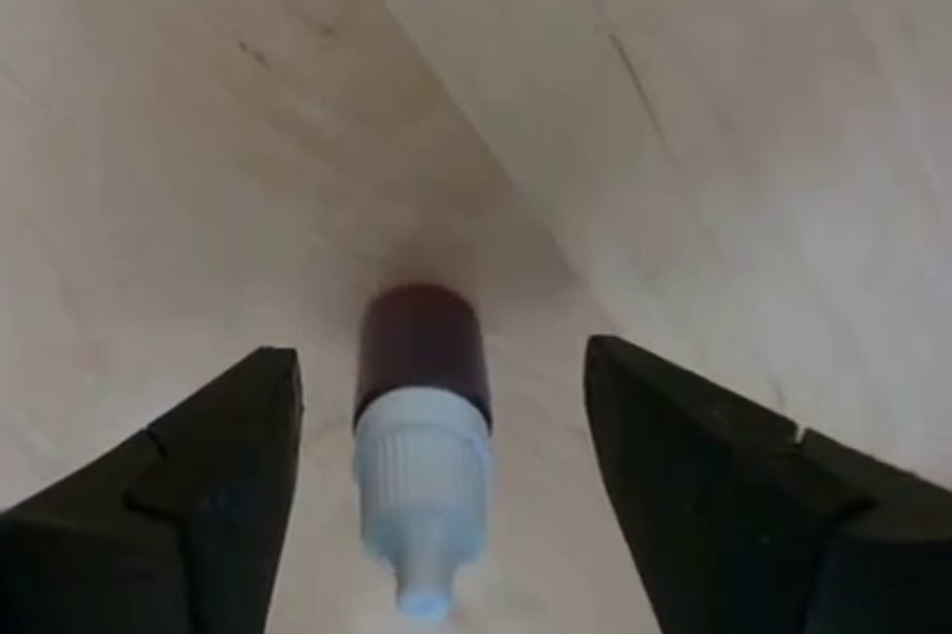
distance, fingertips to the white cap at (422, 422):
17 millimetres
